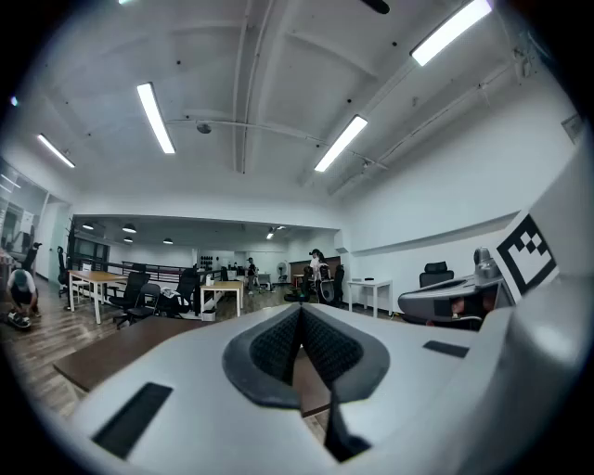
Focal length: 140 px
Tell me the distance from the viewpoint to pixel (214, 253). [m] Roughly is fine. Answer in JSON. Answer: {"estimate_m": 5.0}
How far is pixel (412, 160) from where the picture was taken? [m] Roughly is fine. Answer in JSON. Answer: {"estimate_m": 1.9}
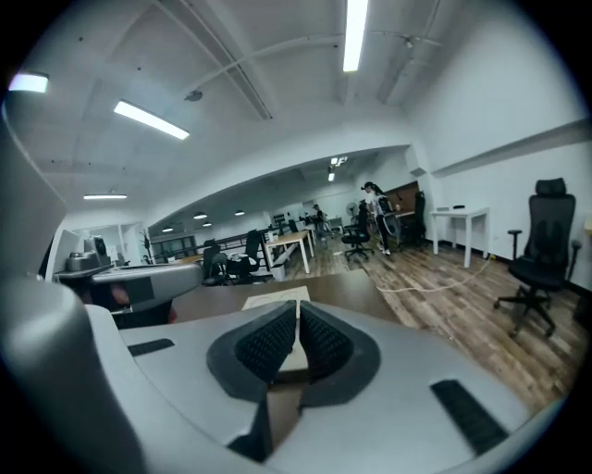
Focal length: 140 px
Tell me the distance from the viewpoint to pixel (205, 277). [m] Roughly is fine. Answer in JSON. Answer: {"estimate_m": 2.2}
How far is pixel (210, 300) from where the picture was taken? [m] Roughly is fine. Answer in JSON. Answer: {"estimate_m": 0.6}
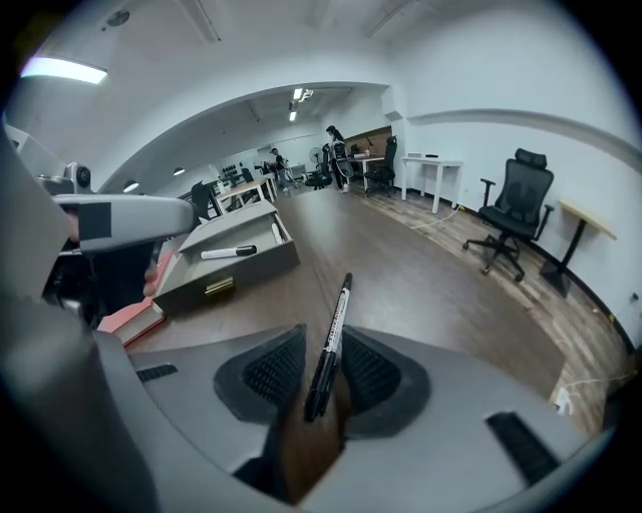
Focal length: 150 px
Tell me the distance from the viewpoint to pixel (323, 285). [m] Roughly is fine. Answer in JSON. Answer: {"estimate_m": 0.2}
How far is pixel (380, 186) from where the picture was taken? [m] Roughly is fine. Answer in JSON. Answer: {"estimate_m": 3.0}
